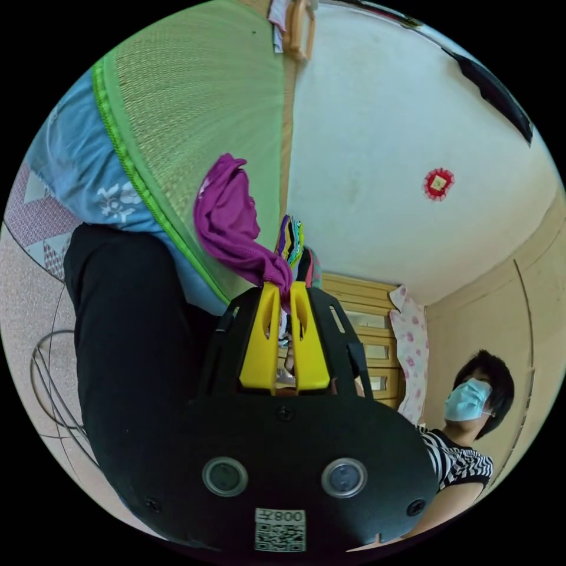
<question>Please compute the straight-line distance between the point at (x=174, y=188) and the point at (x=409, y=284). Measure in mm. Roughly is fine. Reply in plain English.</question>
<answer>2201 mm or so.</answer>
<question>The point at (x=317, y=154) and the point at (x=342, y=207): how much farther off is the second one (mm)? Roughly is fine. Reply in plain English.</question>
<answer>Around 295 mm, I think.</answer>
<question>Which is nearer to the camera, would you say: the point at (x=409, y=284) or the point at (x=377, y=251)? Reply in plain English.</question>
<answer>The nearer one is the point at (x=377, y=251).</answer>
